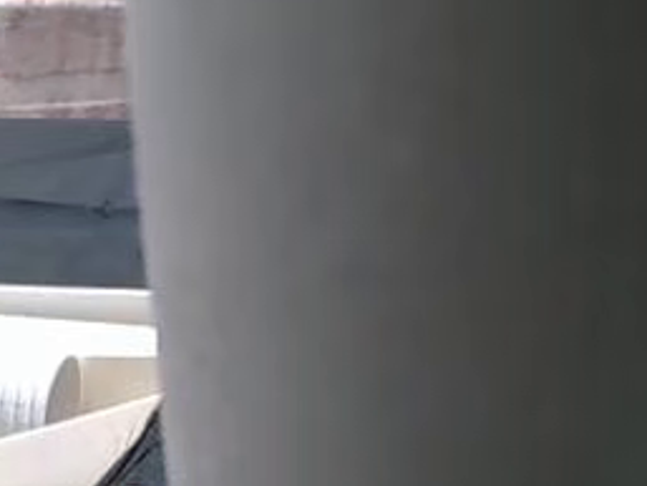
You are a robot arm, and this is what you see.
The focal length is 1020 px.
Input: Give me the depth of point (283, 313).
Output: around 4.8 centimetres
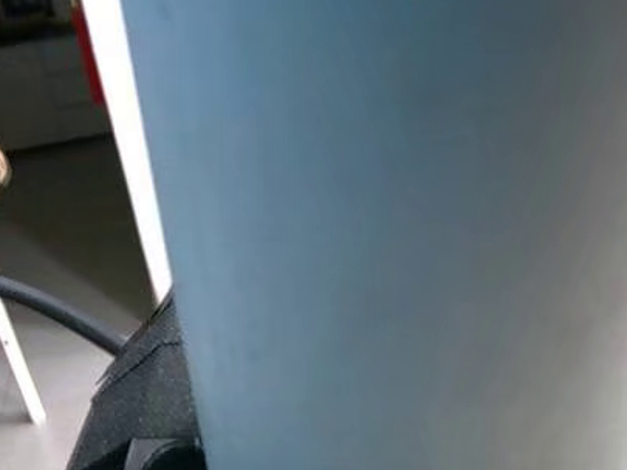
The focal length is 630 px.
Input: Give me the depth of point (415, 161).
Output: around 4.1 centimetres
